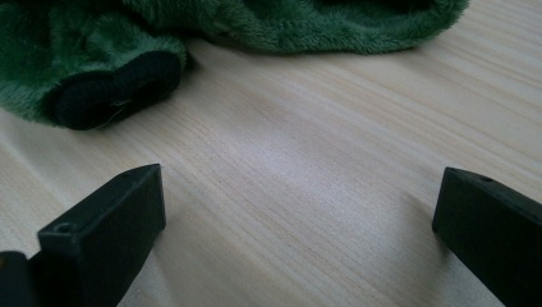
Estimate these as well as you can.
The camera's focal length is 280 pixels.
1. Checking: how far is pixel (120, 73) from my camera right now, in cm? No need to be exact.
About 10 cm
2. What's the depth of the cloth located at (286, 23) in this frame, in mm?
About 128 mm
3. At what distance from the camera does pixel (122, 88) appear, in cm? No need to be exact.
About 10 cm
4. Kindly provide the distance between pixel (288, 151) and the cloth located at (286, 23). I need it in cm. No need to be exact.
About 6 cm
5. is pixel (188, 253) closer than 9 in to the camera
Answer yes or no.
Yes
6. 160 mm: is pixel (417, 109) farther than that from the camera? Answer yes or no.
No
